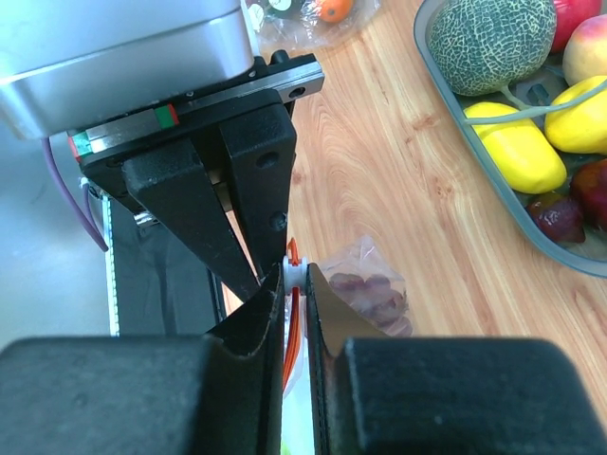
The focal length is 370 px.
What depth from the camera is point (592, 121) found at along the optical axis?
333mm

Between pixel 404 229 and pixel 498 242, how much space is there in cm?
9.8

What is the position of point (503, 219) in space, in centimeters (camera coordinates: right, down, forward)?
(22.0, -0.7, 39.4)

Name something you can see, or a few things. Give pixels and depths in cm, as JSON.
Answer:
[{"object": "white zip slider", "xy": [294, 272], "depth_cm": 14.0}]

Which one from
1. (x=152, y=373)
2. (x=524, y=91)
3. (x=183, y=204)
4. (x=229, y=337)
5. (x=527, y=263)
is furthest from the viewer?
(x=524, y=91)

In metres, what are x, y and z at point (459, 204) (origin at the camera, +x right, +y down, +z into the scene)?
(0.178, -0.024, 0.407)

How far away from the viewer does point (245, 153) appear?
107 mm

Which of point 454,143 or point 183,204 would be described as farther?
point 454,143

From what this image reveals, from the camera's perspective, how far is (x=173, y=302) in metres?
0.427

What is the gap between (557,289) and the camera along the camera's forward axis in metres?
0.363

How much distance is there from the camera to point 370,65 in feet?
1.595

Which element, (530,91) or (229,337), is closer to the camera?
(229,337)

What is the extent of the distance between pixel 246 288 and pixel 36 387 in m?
0.126

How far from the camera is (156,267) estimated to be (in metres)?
0.444

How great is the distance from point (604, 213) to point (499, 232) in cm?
9.0

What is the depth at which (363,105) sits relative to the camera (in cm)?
46.9

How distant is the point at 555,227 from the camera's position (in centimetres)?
33.8

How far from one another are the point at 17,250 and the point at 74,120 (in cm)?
51.5
